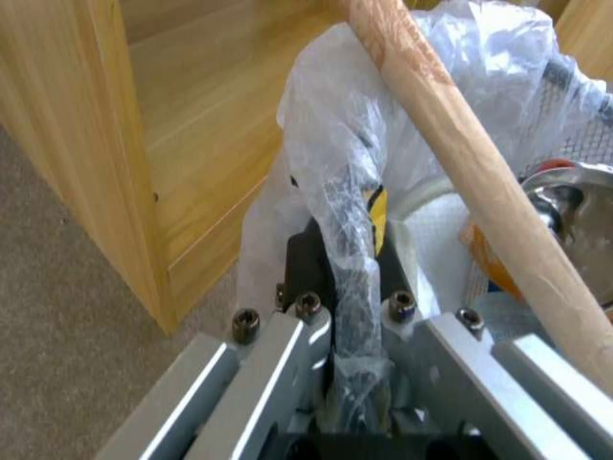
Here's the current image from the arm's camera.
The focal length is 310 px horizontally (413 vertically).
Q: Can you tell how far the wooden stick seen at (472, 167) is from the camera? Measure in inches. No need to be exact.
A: ~5 inches.
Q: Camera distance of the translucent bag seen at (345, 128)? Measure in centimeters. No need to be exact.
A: ~12 centimeters.
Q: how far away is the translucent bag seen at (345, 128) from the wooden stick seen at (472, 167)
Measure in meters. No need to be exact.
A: ~0.05 meters.
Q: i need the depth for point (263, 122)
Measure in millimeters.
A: ~459 millimeters.
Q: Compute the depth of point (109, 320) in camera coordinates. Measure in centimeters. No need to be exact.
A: ~36 centimeters.
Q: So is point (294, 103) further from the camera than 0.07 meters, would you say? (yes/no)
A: Yes.
